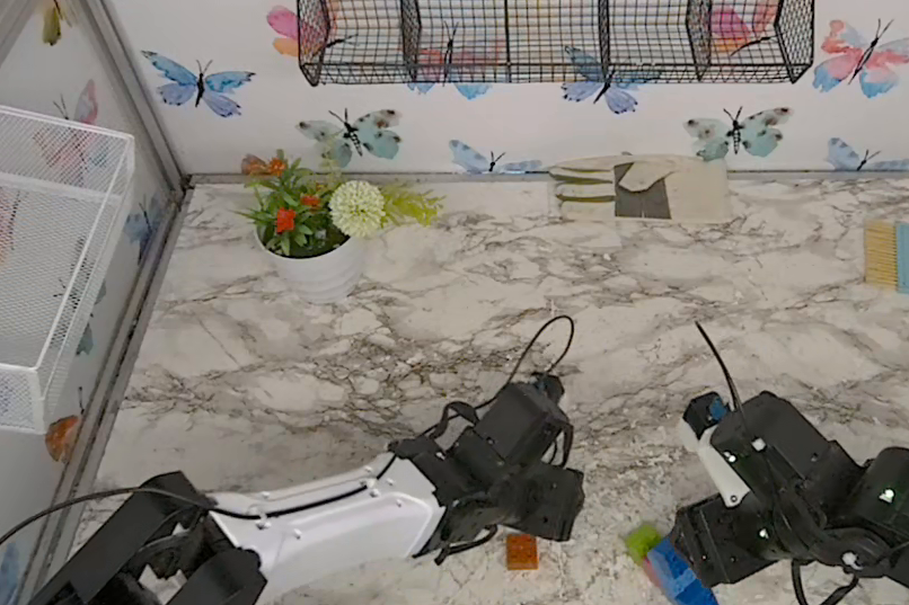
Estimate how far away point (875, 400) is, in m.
1.009
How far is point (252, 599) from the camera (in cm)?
45.3
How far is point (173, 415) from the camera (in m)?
0.994
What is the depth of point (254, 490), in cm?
93.8
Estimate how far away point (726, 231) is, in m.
1.180
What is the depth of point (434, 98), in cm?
116.8
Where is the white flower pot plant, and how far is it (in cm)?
(310, 224), 98.7 cm
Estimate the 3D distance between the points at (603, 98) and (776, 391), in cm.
45.8
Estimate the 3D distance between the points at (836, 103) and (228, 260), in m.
0.860
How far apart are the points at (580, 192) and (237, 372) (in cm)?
51.7
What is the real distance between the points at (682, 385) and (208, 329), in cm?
59.4
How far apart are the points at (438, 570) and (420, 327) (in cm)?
30.8
